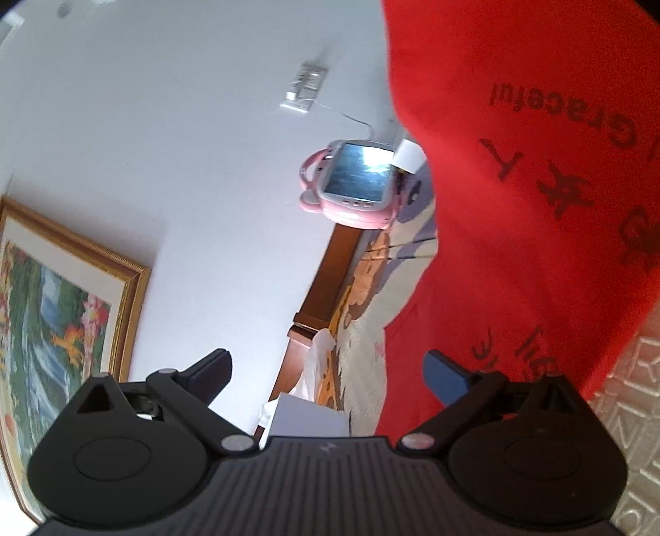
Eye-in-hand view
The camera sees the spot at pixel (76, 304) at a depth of 0.81 m.
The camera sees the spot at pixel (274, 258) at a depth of 0.85 m.
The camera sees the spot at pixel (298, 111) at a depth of 0.83 m.
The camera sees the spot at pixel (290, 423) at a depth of 0.33 m.
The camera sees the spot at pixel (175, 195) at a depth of 0.83 m.
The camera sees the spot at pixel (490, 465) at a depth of 0.05 m.
